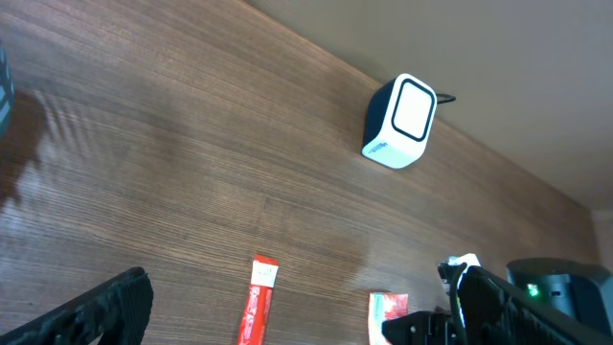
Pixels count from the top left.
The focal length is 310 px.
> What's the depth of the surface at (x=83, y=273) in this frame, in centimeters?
28.2 centimeters
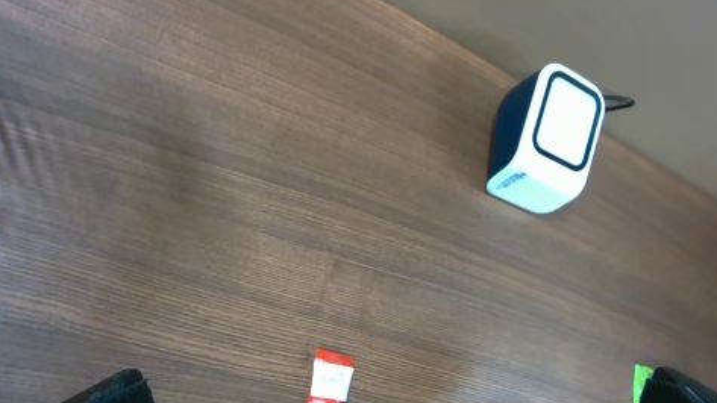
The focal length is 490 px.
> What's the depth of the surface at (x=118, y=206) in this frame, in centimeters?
34.3 centimeters
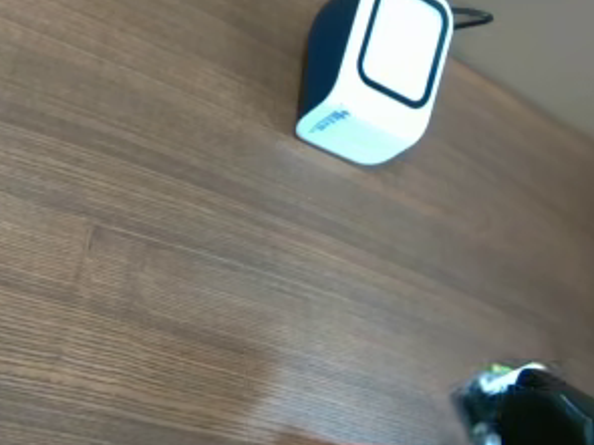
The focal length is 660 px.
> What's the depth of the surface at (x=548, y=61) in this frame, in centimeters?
66.2 centimeters
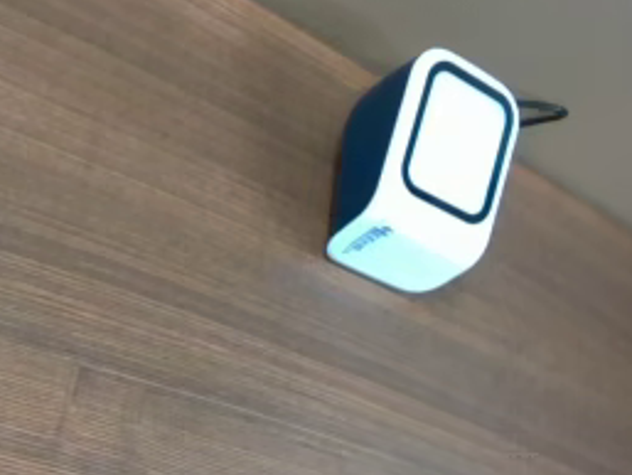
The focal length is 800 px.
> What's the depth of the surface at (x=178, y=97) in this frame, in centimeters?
47.7 centimeters
